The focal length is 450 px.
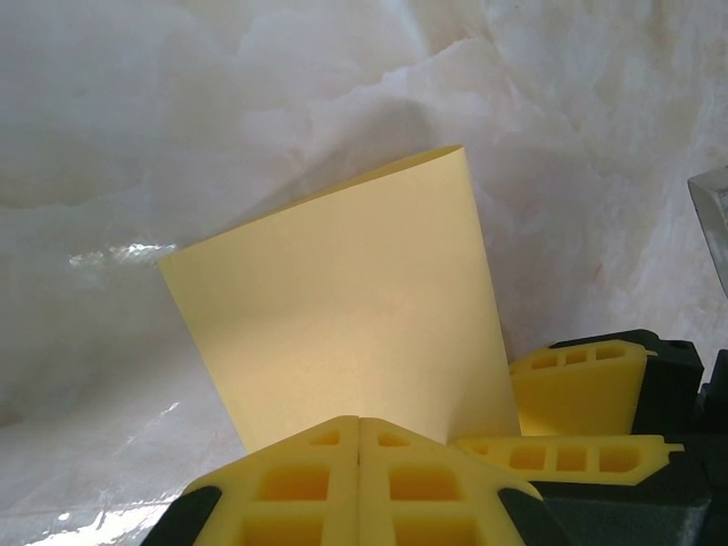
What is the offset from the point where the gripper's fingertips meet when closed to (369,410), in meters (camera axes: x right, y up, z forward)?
(0.002, 0.001, 0.017)

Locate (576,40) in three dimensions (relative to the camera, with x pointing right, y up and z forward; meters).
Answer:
(0.092, 0.099, 0.185)

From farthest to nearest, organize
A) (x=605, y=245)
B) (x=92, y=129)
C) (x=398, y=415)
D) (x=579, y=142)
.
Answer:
(x=605, y=245) > (x=579, y=142) > (x=398, y=415) > (x=92, y=129)

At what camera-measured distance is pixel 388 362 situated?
0.360 ft

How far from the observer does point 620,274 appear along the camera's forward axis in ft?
0.777

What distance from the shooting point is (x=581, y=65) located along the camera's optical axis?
190 mm

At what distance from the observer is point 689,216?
0.931 ft

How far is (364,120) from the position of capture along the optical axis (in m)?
0.129

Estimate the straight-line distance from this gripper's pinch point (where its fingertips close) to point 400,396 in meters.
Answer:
0.022

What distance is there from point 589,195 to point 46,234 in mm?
211

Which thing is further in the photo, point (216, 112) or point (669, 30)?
point (669, 30)

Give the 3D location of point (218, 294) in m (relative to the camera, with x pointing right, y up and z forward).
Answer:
(-0.031, -0.004, 0.102)

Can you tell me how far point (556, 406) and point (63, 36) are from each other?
17.5 cm

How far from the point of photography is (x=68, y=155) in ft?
0.291

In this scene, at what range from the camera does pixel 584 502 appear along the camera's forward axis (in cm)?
9.3

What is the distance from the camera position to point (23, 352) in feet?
0.291

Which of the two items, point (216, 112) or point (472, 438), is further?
point (472, 438)

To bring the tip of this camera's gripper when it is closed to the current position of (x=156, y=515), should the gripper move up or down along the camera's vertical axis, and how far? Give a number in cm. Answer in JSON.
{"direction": "down", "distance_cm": 2.4}

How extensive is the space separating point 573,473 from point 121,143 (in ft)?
0.410

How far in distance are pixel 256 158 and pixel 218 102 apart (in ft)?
0.050

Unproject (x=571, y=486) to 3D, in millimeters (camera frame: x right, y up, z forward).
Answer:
(48, -47, 99)

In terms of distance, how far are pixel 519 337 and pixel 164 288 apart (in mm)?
144

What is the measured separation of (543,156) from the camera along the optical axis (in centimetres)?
18.2

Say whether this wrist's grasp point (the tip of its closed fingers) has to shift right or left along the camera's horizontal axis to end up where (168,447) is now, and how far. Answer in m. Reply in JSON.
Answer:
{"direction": "left", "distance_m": 0.047}

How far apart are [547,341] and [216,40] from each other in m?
0.176

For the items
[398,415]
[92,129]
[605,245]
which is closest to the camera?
[92,129]

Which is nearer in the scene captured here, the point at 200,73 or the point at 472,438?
the point at 200,73
